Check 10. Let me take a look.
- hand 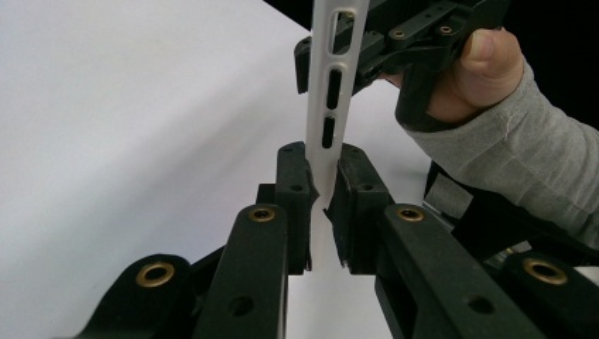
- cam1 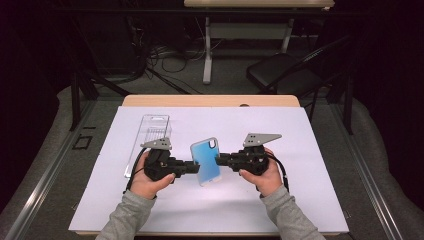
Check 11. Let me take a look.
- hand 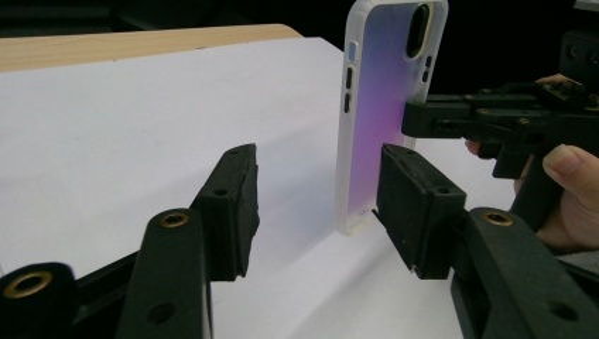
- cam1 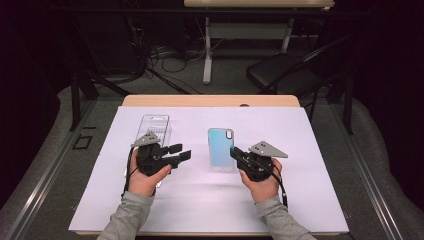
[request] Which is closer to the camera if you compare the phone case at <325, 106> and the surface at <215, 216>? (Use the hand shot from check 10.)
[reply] phone case at <325, 106>
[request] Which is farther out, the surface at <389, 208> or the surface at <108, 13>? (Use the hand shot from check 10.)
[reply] surface at <108, 13>
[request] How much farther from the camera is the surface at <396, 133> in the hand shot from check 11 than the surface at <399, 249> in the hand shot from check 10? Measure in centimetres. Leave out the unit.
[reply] 14.4
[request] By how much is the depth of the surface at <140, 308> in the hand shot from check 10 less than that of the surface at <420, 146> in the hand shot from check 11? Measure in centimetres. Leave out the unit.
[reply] 39.4
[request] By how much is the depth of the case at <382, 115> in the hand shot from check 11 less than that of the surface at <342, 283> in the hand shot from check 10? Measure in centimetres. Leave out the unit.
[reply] 6.3
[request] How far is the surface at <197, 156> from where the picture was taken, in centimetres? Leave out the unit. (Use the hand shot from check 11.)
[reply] 29.7
